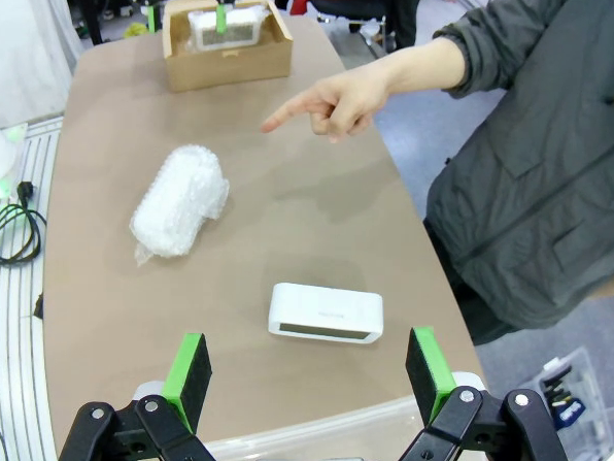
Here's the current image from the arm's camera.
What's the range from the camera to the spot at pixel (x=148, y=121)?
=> 63.1 cm.
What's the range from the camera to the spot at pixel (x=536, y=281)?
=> 52.0 cm.
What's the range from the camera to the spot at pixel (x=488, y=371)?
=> 137.2 cm.
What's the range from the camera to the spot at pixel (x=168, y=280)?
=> 49.4 cm.
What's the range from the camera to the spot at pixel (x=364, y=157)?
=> 63.8 cm.
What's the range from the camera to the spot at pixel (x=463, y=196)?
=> 61.1 cm.
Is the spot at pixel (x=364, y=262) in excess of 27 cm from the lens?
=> Yes.
